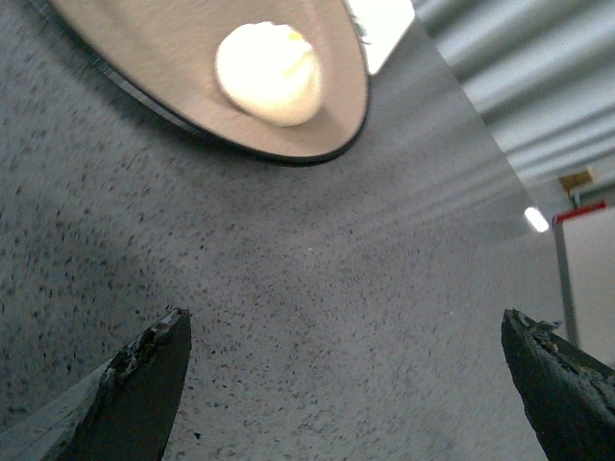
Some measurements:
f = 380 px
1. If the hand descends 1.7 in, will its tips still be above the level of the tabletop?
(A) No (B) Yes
B
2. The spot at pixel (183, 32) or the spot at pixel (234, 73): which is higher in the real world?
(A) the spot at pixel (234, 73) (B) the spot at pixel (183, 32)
A
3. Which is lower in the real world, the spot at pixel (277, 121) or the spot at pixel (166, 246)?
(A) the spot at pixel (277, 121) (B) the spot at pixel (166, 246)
B
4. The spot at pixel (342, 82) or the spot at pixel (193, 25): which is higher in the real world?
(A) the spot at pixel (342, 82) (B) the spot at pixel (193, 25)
A
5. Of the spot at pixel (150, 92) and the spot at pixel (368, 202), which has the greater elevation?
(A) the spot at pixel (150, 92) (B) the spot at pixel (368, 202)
A
